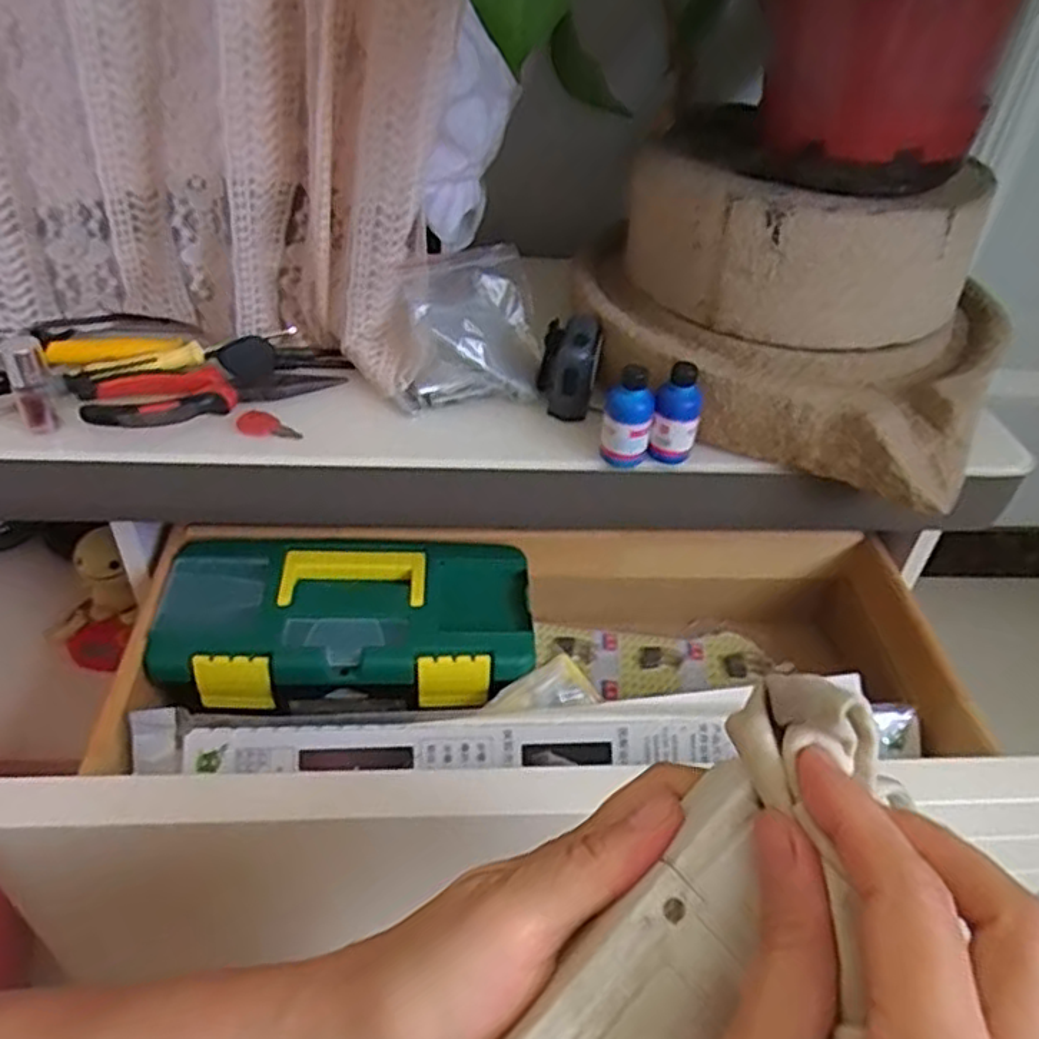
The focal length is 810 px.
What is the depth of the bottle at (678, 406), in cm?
49.3
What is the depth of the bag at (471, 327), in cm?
55.0
